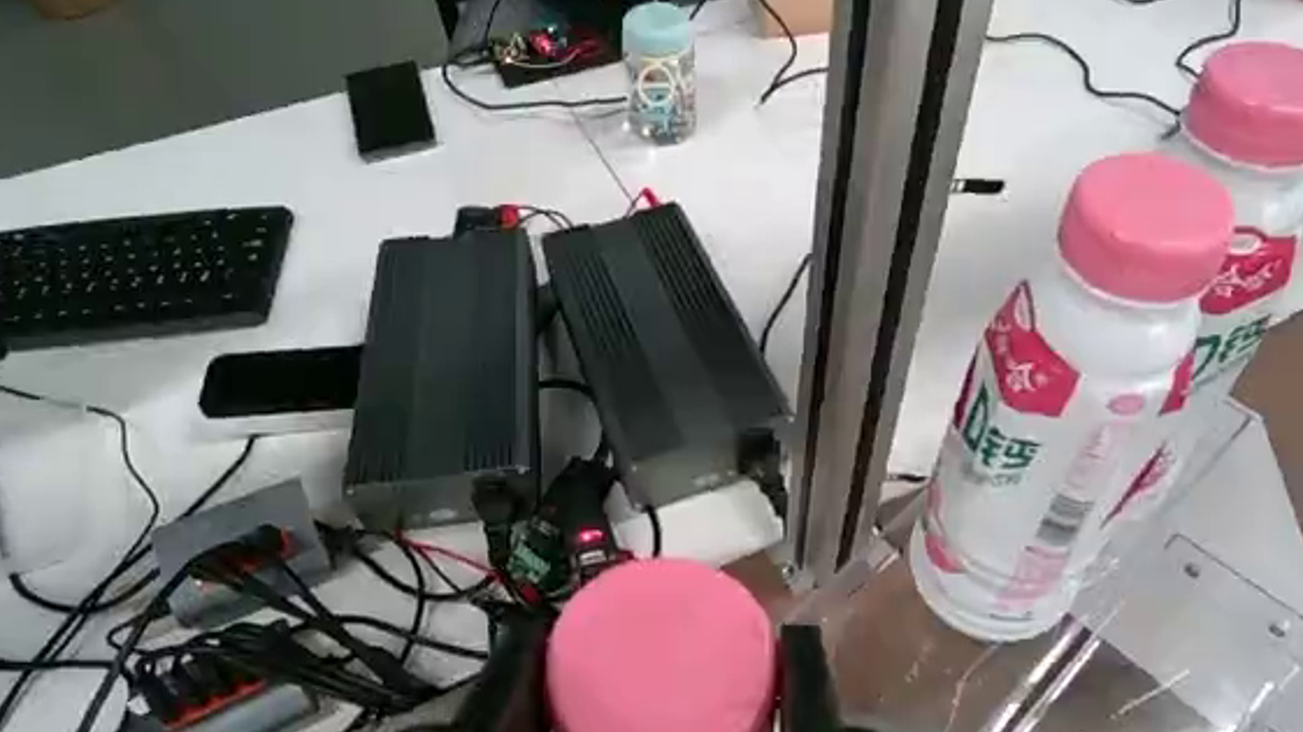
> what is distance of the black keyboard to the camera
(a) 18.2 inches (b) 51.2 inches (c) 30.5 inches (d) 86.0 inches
(c) 30.5 inches
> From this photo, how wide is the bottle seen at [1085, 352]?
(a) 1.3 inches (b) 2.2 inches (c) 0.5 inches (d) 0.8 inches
(b) 2.2 inches
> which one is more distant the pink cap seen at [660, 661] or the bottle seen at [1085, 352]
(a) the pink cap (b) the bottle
(b) the bottle
